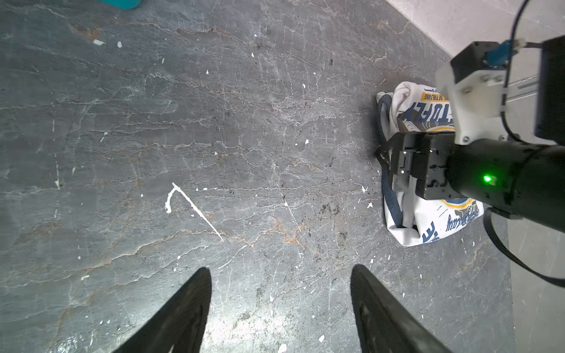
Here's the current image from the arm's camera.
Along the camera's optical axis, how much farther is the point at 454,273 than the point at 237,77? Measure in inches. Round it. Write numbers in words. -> Six inches.
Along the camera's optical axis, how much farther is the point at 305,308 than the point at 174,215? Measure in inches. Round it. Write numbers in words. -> Two inches.
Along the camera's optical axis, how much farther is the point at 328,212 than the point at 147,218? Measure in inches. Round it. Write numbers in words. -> Three inches.
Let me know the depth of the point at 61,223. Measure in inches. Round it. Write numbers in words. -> Six inches.
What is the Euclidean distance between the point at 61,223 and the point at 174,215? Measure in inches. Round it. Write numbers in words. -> Three inches.
